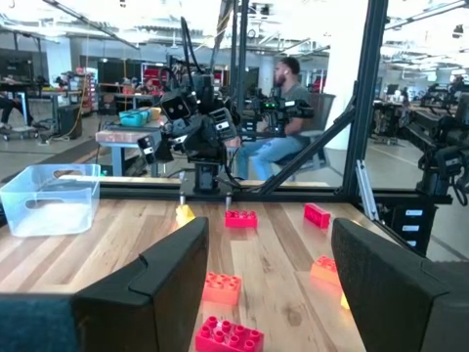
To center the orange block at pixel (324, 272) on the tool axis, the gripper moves 10.2 centimeters to the right and 23.2 centimeters down.
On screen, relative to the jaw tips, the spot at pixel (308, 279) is lower.
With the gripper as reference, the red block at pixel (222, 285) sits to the left.
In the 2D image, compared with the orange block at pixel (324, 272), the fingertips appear higher.
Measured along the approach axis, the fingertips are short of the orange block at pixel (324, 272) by 29.3 centimeters.
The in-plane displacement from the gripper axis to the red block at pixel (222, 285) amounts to 4.3 centimeters to the left and 20.8 centimeters down.
